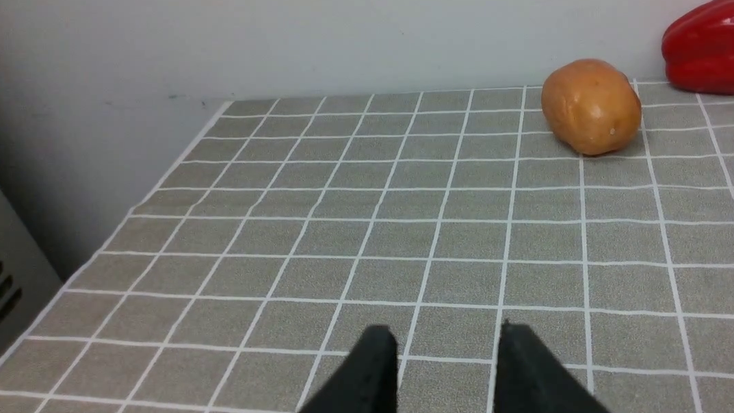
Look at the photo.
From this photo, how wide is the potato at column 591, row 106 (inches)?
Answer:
2.5 inches
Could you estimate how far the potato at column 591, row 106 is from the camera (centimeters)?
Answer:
42.9 centimeters
